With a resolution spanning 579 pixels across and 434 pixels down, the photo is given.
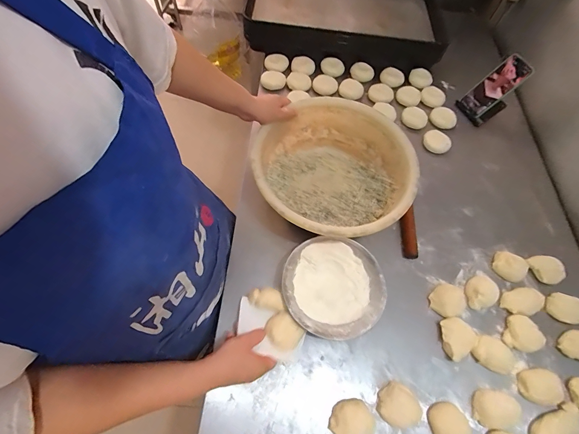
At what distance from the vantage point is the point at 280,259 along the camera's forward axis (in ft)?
2.068

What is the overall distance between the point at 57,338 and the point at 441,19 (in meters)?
1.215

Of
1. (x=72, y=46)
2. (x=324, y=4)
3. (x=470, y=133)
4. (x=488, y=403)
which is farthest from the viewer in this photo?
(x=324, y=4)

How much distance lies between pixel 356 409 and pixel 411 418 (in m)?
0.093

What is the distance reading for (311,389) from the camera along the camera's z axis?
0.511 metres

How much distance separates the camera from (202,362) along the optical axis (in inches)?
16.99

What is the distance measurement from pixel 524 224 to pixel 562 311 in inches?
7.37

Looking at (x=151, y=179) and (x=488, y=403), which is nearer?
(x=151, y=179)

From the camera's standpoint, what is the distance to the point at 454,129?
0.782m

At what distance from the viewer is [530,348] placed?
0.549 metres

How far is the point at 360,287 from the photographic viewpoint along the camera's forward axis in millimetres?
576

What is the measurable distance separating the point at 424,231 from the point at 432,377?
292mm

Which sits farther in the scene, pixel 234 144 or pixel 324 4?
pixel 234 144

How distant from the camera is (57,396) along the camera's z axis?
0.321m

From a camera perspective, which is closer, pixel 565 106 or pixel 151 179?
pixel 151 179

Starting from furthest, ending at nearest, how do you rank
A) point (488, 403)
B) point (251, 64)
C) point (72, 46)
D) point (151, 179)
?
point (251, 64), point (488, 403), point (151, 179), point (72, 46)

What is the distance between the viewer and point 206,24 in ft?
5.384

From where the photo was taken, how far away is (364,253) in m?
0.585

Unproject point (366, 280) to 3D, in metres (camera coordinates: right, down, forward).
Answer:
(0.150, 0.123, 0.577)

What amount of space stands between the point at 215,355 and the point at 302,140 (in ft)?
1.649

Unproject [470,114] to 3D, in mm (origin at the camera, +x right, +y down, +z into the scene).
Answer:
(494, -281, 808)

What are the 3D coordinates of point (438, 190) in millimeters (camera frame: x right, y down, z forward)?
(362, -65, 717)

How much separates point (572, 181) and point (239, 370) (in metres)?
0.871
